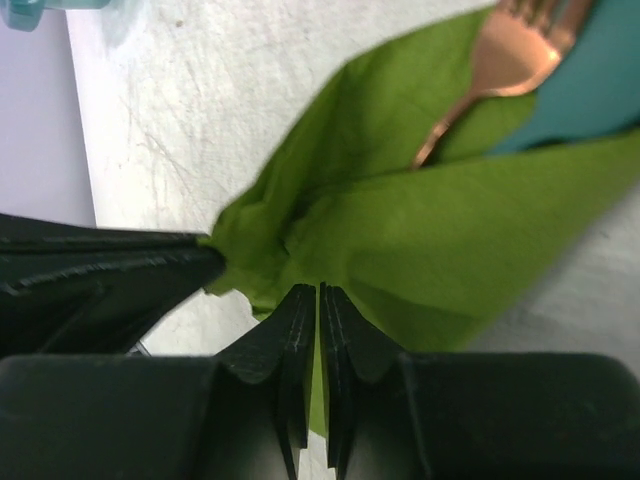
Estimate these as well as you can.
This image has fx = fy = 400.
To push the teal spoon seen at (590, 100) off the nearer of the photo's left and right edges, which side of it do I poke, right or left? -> left
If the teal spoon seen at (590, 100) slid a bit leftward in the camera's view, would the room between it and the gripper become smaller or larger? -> smaller
